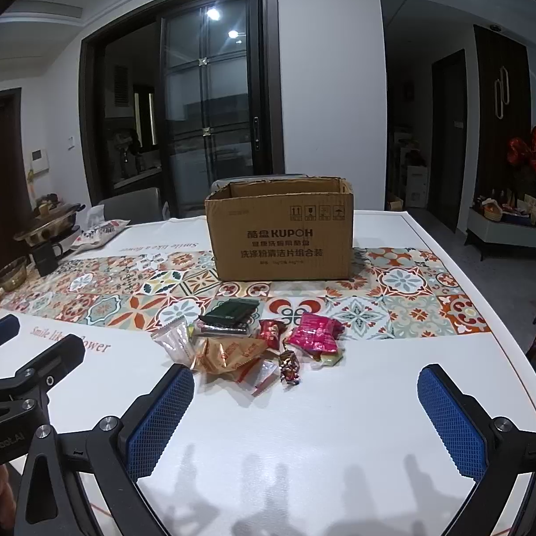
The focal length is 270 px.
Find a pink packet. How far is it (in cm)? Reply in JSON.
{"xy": [315, 334], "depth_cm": 31.2}
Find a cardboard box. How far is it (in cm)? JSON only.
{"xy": [279, 232], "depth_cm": 41.9}
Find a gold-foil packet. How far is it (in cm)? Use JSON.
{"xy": [231, 351], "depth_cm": 26.4}
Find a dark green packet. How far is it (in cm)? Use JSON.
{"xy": [231, 313], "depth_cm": 36.0}
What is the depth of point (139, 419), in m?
0.067
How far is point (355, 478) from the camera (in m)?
0.190
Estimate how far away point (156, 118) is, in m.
1.394
